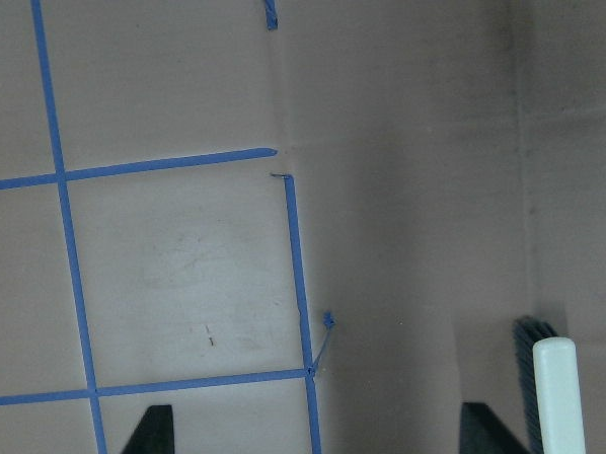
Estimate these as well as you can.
end effector advance needed to reach the brush handle @ column 555, row 354 - 276 millimetres
lateral gap from the fingertips to the brush handle @ column 555, row 354 - Right 241 millimetres
